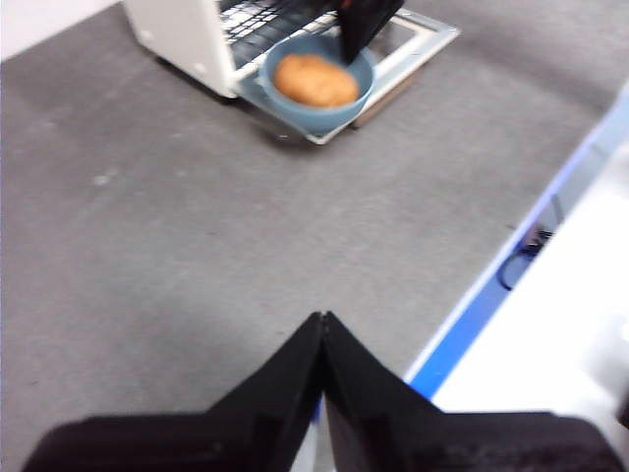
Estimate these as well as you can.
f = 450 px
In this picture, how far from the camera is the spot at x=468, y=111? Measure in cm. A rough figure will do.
I'd estimate 59 cm.
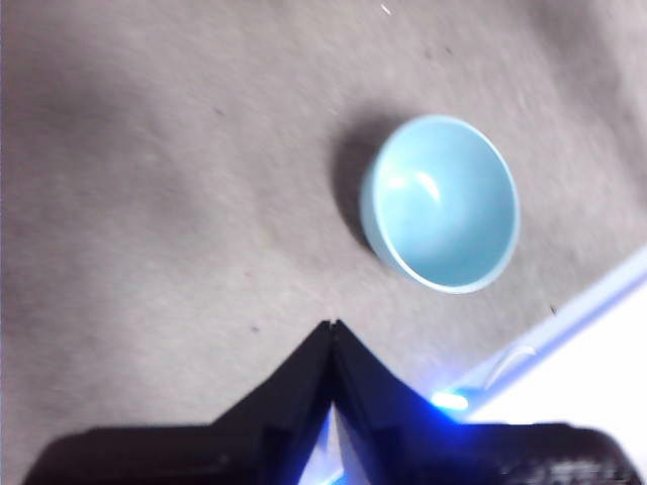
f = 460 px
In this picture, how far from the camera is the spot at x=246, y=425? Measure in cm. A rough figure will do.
I'd estimate 8 cm.
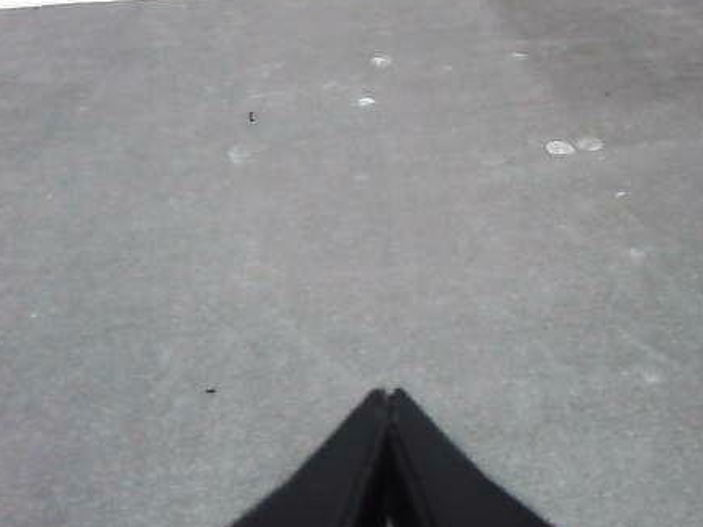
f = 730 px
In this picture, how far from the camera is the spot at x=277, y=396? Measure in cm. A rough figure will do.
I'd estimate 27 cm.
